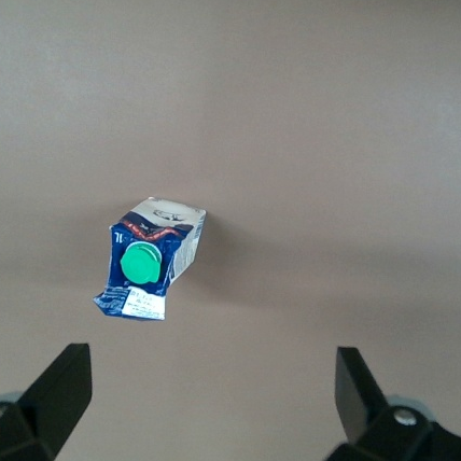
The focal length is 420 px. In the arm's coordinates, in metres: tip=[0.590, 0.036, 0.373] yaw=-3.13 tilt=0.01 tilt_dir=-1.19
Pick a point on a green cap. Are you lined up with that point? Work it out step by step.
Green cap: pixel (140, 262)
Going straight down, the gripper lands at: (234, 220)
Gap right in the picture: about -0.074 m
Gap up in the picture: about -0.005 m
Picture right, in the arm's axes = (cos(yaw), sin(yaw)) = (cos(-3.13), sin(-3.13)) = (-1.000, -0.012)
Picture up, in the arm's axes = (-sin(yaw), cos(yaw)) = (0.012, -1.000)
Move = gap right * picture right + gap up * picture up = -0.074 * (-1.000, -0.012) + (-0.005) * (0.012, -1.000) = (0.074, 0.006) m
Goal = tip + move = (0.590, 0.036) + (0.074, 0.006) = (0.664, 0.042) m
Length of the move = sqrt(0.074^2 + 0.006^2) = 0.074 m
Lined up (within 0.02 m)? 0.074 >= 0.02, so no
